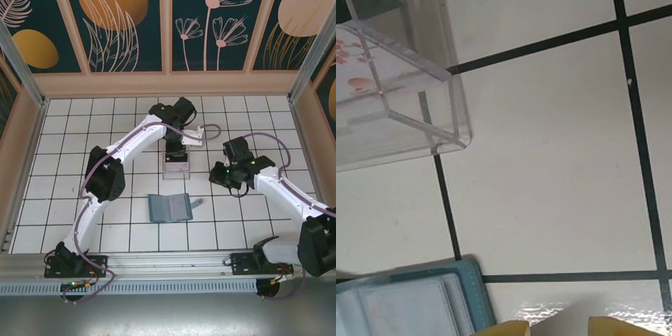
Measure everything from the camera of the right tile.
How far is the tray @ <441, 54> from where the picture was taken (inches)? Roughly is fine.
It's about 8 in away.
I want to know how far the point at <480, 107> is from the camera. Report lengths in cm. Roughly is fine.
Close to 20 cm.
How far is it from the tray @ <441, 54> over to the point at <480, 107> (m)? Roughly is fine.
I'd say 0.03 m.
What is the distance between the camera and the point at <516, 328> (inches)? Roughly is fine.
It's roughly 3 in from the lens.
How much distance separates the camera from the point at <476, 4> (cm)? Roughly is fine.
19 cm.
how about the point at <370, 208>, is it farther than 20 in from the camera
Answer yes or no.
no
